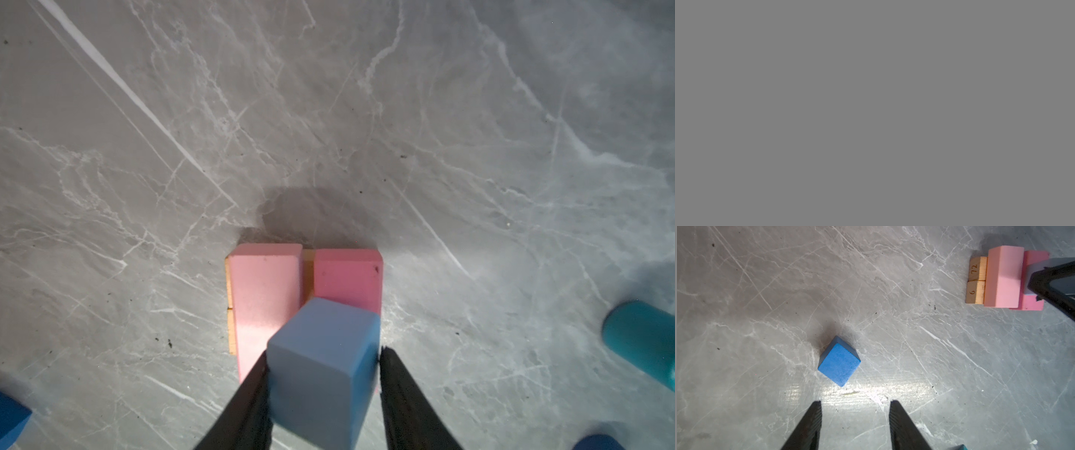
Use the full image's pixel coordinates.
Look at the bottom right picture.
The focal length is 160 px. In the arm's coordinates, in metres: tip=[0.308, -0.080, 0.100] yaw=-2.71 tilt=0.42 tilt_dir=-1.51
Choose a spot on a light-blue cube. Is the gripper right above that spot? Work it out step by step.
Light-blue cube: at (1030, 274)
Where the gripper would land: (844, 370)
Error right in the image ≈ 0.197 m
Error up in the image ≈ 0.086 m
Image right, in the arm's axes = (cos(yaw), sin(yaw)) = (cos(-2.71), sin(-2.71)) = (-0.908, -0.418)
Image up, in the arm's axes = (-sin(yaw), cos(yaw)) = (0.418, -0.908)
Move = error right × image right + error up × image up = 0.197 × (-0.908, -0.418) + 0.086 × (0.418, -0.908) = (-0.143, -0.160) m
Goal = tip + move = (0.308, -0.080) + (-0.143, -0.160) = (0.165, -0.240) m
Distance to move = √((-0.143)² + (-0.160)²) = 0.215 m
Lined up (within 0.02 m)? 0.215 ≥ 0.02, so no
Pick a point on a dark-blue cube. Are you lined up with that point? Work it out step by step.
Dark-blue cube: at (839, 363)
Where the gripper would land: (844, 370)
Error right in the image ≈ -0.005 m
Error up in the image ≈ 0.007 m
Image right, in the arm's axes = (cos(yaw), sin(yaw)) = (cos(-2.71), sin(-2.71)) = (-0.908, -0.418)
Image up, in the arm's axes = (-sin(yaw), cos(yaw)) = (0.418, -0.908)
Move = error right × image right + error up × image up = -0.005 × (-0.908, -0.418) + 0.007 × (0.418, -0.908) = (0.007, -0.004) m
Goal = tip + move = (0.308, -0.080) + (0.007, -0.004) = (0.315, -0.084) m
Distance to move = √(0.007² + (-0.004)²) = 0.008 m
Lined up (within 0.02 m)? 0.008 < 0.02, so yes
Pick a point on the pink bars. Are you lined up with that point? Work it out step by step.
Pink bars: at (1003, 274)
Where the gripper would land: (844, 370)
Error right in the image ≈ 0.170 m
Error up in the image ≈ 0.086 m
Image right, in the arm's axes = (cos(yaw), sin(yaw)) = (cos(-2.71), sin(-2.71)) = (-0.908, -0.418)
Image up, in the arm's axes = (-sin(yaw), cos(yaw)) = (0.418, -0.908)
Move = error right × image right + error up × image up = 0.170 × (-0.908, -0.418) + 0.086 × (0.418, -0.908) = (-0.118, -0.149) m
Goal = tip + move = (0.308, -0.080) + (-0.118, -0.149) = (0.190, -0.229) m
Distance to move = √((-0.118)² + (-0.149)²) = 0.190 m
Lined up (within 0.02 m)? 0.190 ≥ 0.02, so no
